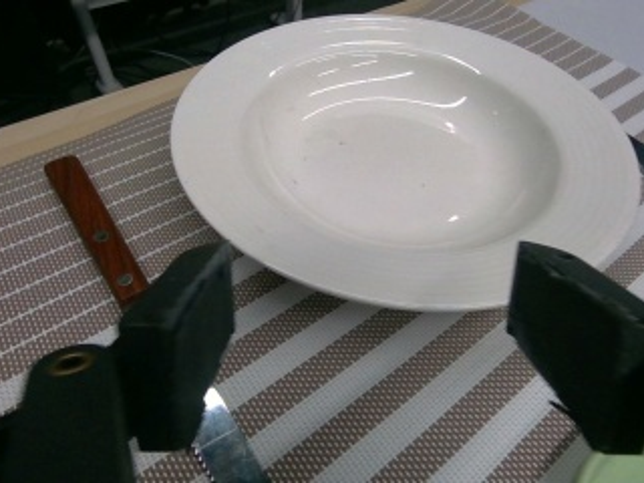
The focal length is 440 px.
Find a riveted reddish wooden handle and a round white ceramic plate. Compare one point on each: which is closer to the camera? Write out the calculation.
Riveted reddish wooden handle: pixel (77, 194), depth ≈ 20.0 cm
Round white ceramic plate: pixel (391, 145), depth ≈ 23.4 cm
Comparison: 20.0 < 23.4
Closer: riveted reddish wooden handle
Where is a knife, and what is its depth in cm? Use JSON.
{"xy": [220, 447], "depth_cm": 14.3}
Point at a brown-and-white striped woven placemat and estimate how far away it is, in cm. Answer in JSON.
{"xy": [373, 393], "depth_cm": 15.7}
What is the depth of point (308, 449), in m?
0.14
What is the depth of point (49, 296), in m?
0.18
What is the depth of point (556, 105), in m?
0.23
